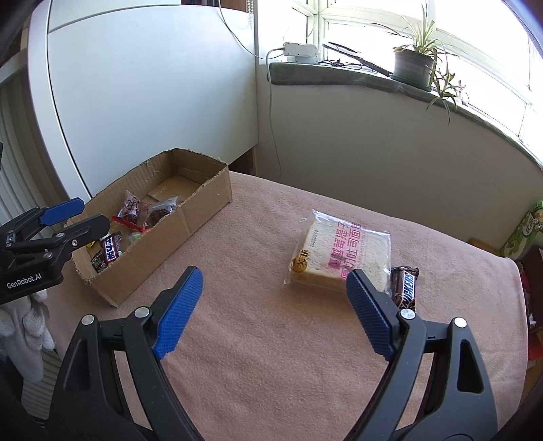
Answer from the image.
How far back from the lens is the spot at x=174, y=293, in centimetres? 8.2 centimeters
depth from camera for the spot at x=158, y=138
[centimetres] 39.8 centimeters
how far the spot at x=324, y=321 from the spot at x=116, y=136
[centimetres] 45.3 centimeters
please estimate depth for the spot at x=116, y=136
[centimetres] 30.0 centimeters
